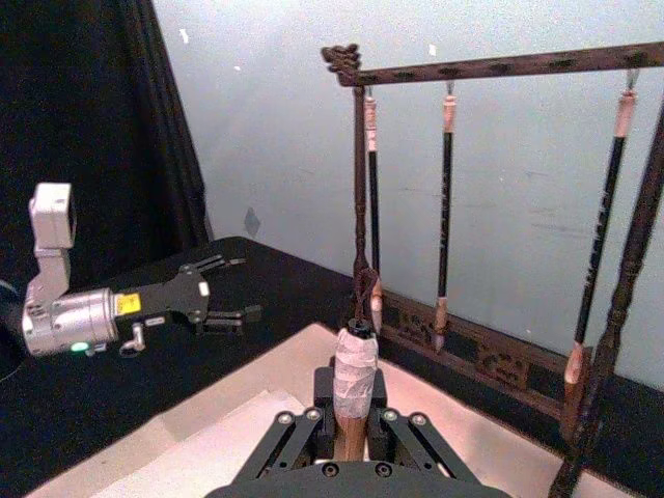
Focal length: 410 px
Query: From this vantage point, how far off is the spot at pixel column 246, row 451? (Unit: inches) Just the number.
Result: 16.1
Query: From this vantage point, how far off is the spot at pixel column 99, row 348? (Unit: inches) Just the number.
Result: 17.8
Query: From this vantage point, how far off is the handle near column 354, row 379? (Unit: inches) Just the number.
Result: 5.1
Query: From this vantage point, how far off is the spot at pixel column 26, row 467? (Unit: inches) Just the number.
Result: 16.7
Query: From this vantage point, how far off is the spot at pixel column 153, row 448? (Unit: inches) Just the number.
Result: 16.8
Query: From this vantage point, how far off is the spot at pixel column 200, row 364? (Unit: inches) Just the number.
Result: 21.7
